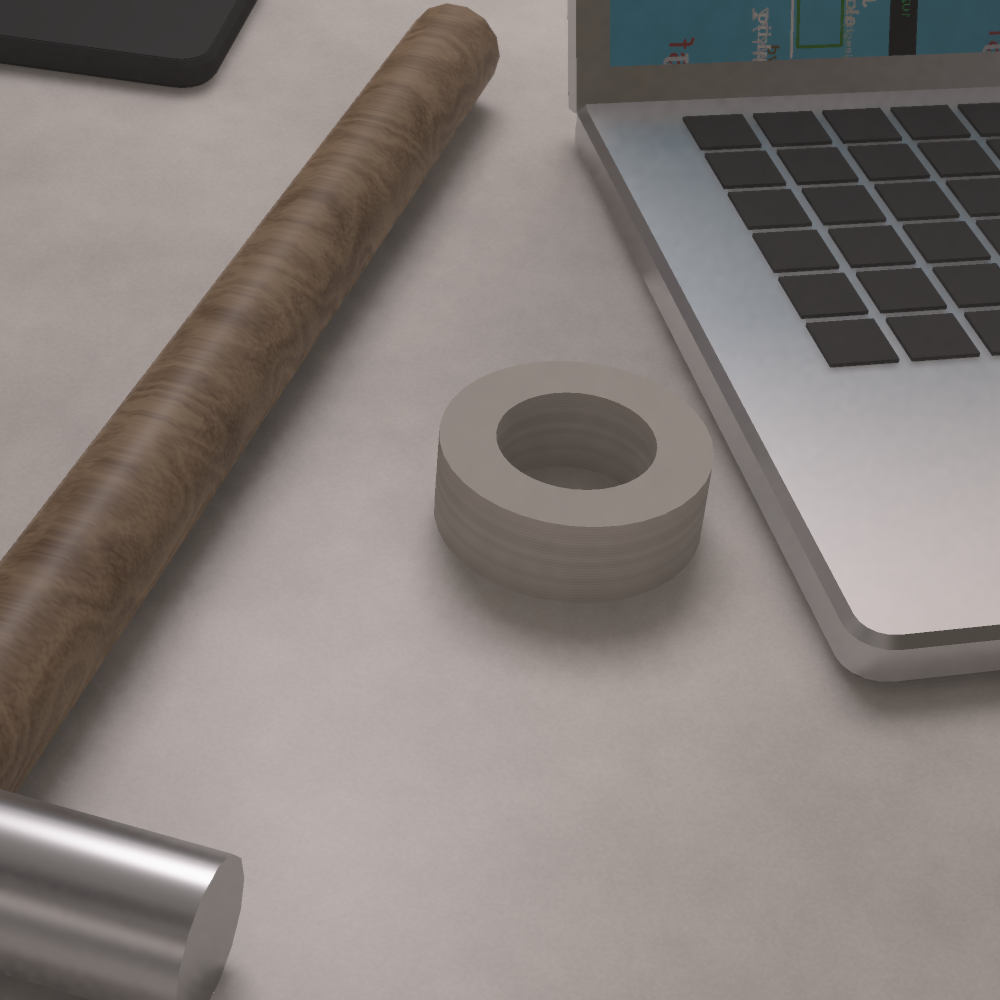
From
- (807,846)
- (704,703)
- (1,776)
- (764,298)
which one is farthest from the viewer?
(764,298)

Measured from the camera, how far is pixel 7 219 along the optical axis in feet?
1.645

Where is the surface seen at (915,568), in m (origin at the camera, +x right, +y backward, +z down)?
(0.080, -0.405, 0.013)

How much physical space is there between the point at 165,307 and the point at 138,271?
0.016m

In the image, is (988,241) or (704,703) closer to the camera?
(704,703)

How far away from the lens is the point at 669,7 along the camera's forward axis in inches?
21.28

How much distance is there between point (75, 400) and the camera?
447 millimetres

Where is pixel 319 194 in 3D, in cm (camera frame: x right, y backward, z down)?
(-4.0, -47.1, -6.8)

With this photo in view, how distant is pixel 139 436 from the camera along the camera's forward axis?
39.7 centimetres

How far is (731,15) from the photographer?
54.5cm

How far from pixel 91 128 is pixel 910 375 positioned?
8.67 inches

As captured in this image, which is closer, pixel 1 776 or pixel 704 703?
pixel 1 776

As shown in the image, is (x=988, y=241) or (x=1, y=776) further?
(x=988, y=241)

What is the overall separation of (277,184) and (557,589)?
0.542 ft

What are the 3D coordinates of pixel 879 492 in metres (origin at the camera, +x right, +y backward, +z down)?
(0.076, -0.423, -0.002)

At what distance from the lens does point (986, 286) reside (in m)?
0.485

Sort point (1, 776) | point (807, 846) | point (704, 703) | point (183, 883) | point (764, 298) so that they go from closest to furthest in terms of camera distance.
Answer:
point (183, 883) → point (1, 776) → point (807, 846) → point (704, 703) → point (764, 298)

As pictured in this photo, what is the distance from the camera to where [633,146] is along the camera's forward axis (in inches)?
20.75

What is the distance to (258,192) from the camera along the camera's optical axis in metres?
0.520

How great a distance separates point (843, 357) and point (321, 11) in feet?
0.716

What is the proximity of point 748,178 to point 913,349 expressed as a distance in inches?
3.03

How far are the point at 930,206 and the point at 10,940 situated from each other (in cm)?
30.0

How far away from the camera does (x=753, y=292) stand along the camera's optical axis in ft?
1.568
